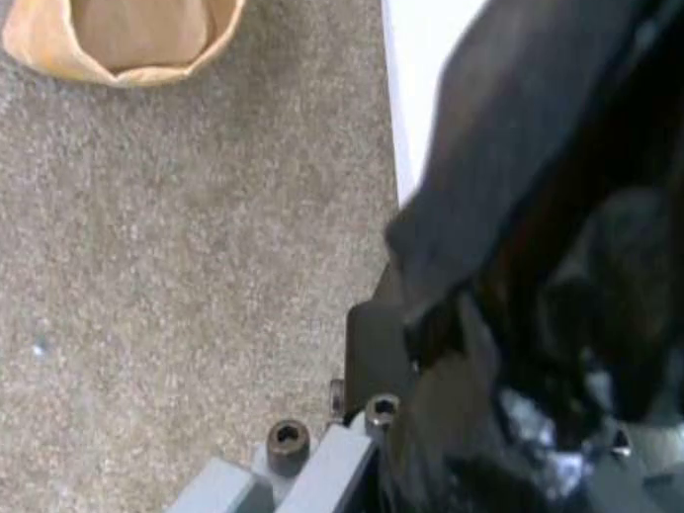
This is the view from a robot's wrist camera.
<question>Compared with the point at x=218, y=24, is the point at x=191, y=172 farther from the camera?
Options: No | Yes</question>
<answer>Yes</answer>
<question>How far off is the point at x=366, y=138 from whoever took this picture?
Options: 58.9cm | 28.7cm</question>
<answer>28.7cm</answer>
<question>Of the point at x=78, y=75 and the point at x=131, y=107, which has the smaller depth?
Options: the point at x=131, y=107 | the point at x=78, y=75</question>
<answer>the point at x=78, y=75</answer>
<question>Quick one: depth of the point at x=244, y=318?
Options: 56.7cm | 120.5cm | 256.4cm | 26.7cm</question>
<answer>26.7cm</answer>
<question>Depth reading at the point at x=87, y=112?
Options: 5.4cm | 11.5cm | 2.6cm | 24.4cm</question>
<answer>24.4cm</answer>
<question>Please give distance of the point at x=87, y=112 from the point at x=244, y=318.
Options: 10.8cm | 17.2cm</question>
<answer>10.8cm</answer>
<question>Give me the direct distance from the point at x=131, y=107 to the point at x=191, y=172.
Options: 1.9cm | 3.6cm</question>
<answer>3.6cm</answer>
